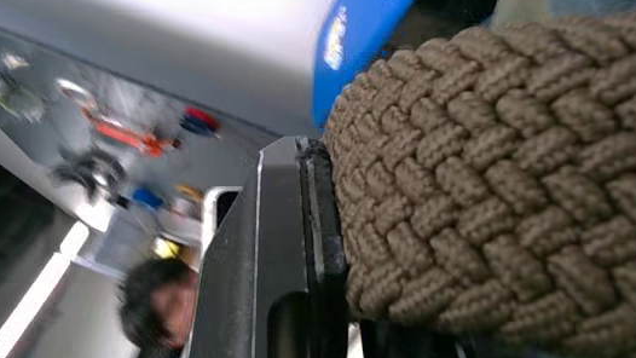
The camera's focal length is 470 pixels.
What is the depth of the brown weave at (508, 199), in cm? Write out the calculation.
Real size ≈ 3.9 cm
Edge pixels: (508, 28), (508, 341)
Apparent size = 341 - 28 = 313 px
Depth = focal length * real size / apparent size = 470 * 3.9 / 313 = 5.9 cm
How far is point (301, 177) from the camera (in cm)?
7.2
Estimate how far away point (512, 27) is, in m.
0.06
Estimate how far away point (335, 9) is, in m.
0.79
